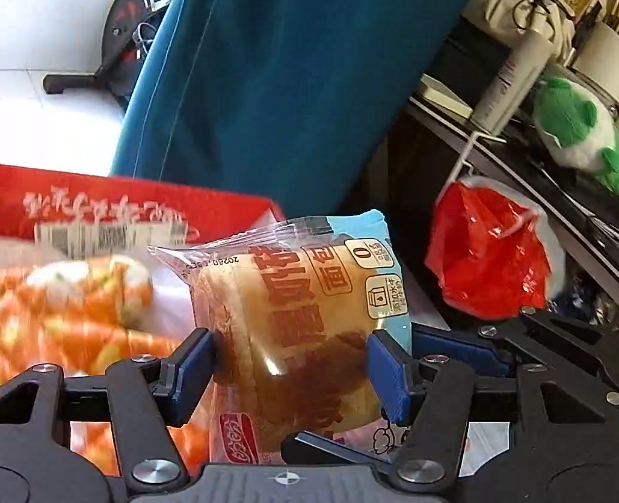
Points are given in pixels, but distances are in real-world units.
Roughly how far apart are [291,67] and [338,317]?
1.152 ft

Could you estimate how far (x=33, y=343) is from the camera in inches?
8.87

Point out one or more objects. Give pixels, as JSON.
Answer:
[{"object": "clear-and-light-blue plastic bread packet", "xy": [297, 308]}]

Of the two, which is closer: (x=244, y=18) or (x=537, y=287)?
(x=244, y=18)

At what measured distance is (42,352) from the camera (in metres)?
0.226

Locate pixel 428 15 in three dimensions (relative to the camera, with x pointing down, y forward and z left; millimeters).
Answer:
(-237, 401, -124)

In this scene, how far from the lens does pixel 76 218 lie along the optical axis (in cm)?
30.9

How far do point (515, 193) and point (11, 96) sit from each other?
5.809ft

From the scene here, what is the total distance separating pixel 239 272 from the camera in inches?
5.66

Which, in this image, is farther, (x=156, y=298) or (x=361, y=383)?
(x=156, y=298)

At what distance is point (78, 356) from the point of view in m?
0.241

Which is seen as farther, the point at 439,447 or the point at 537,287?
the point at 537,287

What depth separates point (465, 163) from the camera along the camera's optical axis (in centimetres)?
50.7

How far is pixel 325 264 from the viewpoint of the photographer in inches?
6.07

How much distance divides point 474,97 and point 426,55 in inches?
6.34

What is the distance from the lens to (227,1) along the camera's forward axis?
0.359 m

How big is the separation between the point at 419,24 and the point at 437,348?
0.361 meters

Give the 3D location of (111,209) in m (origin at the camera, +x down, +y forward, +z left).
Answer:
(-0.032, 0.319, 0.151)
